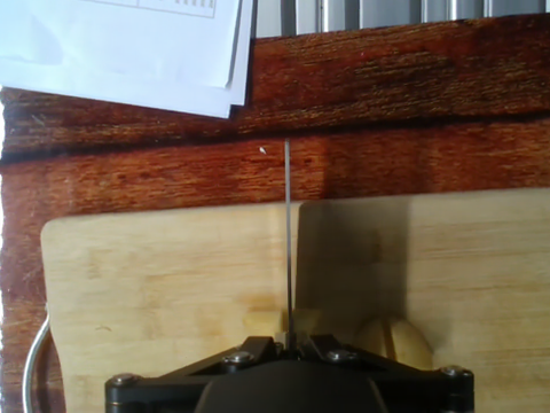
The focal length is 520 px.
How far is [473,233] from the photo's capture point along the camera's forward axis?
309mm

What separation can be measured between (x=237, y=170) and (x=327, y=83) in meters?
0.079

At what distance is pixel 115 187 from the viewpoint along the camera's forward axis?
33.6cm

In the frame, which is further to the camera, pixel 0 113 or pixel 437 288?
pixel 0 113

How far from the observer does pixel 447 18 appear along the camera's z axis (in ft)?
1.037

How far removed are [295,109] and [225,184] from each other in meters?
0.065

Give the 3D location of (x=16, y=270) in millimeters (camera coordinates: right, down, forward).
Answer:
(-166, 41, 344)

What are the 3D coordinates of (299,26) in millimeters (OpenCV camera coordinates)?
(15, -112, 321)

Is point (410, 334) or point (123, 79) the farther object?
point (123, 79)

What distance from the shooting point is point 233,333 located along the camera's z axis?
1.056ft

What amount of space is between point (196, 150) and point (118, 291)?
9.9 cm

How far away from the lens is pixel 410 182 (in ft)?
1.068

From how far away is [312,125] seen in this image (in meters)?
0.326

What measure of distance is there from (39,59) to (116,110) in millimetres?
56

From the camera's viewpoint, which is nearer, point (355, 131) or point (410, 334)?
point (410, 334)

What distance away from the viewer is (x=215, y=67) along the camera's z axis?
12.69 inches

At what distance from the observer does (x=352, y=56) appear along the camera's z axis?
0.321 metres

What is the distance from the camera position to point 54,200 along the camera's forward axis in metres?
0.339

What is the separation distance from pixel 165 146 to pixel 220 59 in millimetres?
65

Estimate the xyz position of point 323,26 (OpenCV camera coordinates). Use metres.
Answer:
(0.030, -0.112, 0.320)

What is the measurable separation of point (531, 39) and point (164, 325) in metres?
0.287
